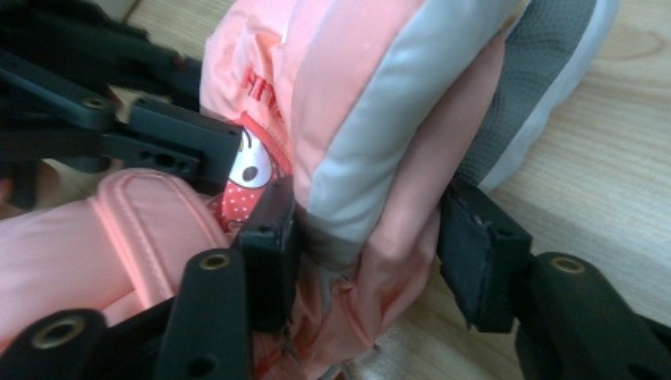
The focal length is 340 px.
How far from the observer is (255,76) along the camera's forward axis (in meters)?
0.097

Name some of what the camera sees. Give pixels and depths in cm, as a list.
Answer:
- glove [372, 119]: 6.1 cm

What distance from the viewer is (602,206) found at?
0.356 ft

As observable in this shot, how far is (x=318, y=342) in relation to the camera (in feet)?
0.282

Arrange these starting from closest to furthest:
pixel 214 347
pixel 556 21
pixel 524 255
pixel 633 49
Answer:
pixel 214 347 < pixel 524 255 < pixel 556 21 < pixel 633 49

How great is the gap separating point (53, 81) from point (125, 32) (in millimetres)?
76

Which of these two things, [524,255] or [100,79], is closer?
[524,255]

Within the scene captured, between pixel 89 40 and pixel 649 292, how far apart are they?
0.655 feet

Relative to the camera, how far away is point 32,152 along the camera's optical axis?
0.075 meters

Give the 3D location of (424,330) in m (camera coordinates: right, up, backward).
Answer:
(0.030, -0.047, -0.115)

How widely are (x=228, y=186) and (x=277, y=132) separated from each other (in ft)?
0.070

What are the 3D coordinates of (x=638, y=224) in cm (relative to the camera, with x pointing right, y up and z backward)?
(9.3, -1.0, -10.4)

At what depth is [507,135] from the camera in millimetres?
107

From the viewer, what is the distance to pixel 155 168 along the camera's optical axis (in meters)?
0.085

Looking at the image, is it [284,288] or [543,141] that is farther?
[543,141]

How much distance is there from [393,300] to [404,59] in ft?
0.197

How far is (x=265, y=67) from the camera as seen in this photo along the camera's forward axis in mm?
95

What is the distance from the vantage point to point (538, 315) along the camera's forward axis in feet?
0.206
